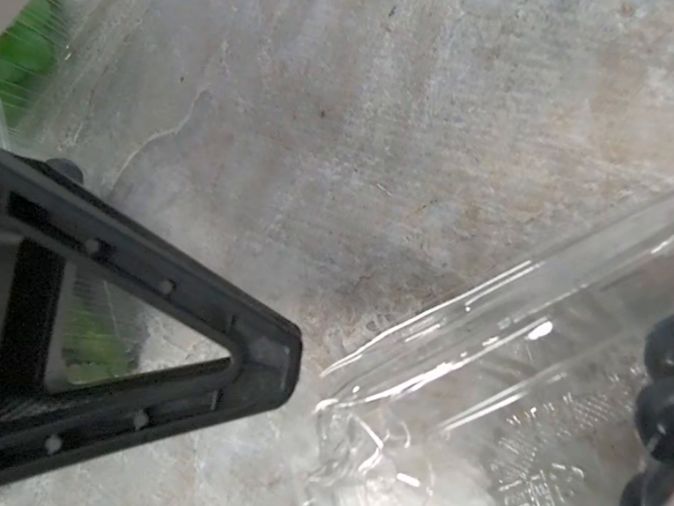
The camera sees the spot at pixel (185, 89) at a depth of 30.5 centimeters.
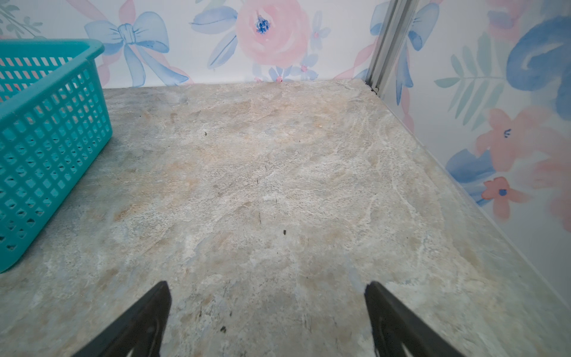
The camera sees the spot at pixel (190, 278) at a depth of 17.7 centimeters.
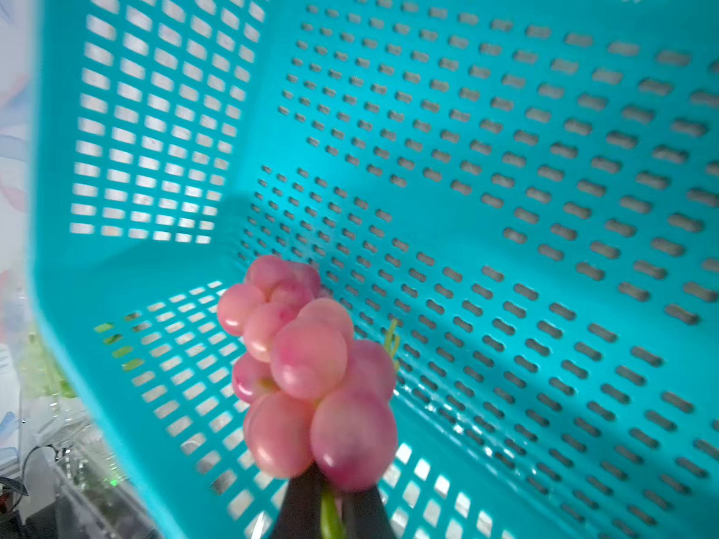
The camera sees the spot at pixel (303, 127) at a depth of 19.4 centimeters.
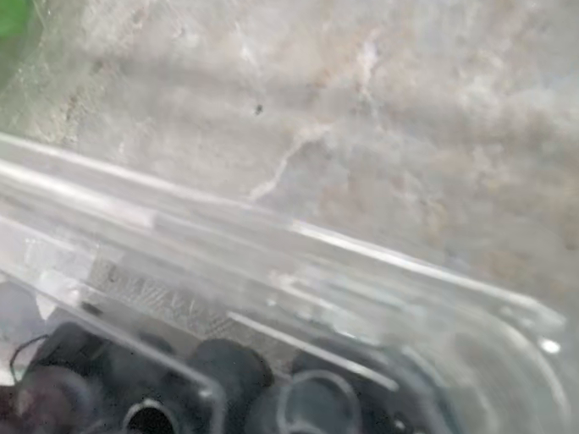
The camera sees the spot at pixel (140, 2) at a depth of 17.6 centimeters.
